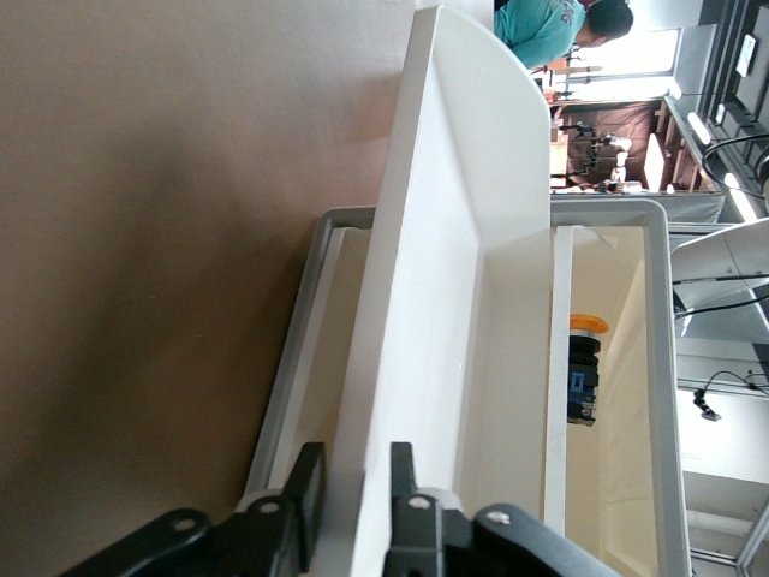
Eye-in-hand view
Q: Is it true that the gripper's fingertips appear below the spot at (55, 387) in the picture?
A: Yes
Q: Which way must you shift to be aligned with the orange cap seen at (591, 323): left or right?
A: Right
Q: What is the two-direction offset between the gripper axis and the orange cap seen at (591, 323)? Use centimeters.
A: 16.4 cm to the right; 2.3 cm up
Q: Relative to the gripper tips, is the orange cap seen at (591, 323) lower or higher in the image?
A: Higher
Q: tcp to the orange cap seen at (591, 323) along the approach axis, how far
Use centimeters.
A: 18.9 cm
